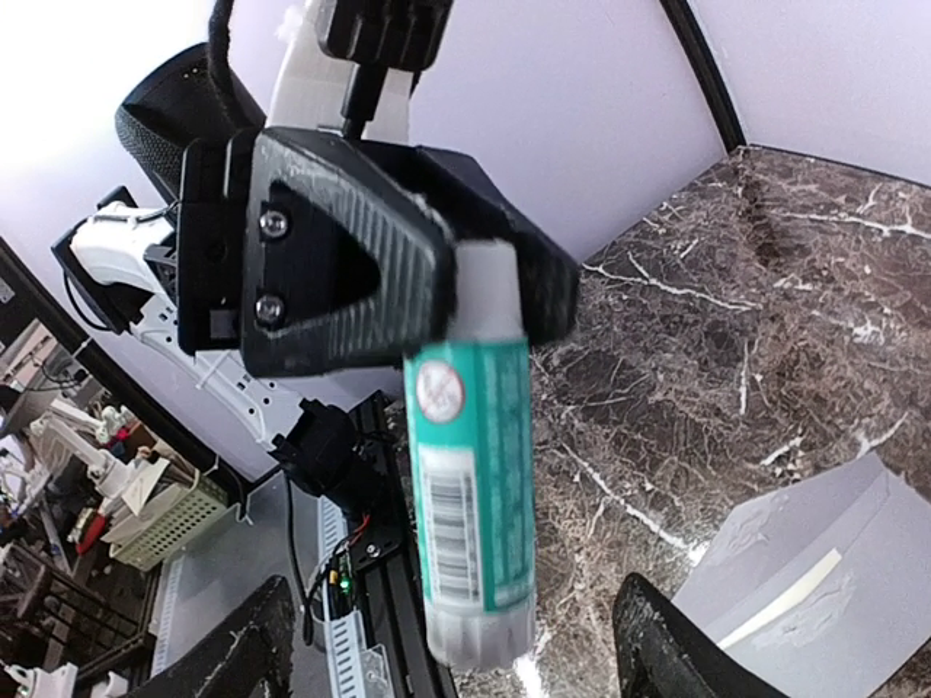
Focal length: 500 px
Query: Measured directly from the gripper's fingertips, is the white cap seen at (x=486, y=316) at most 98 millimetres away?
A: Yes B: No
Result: A: Yes
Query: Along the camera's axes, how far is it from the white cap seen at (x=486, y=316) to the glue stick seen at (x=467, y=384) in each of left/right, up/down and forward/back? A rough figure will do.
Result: Left 3 millimetres, then down 10 millimetres, then back 0 millimetres
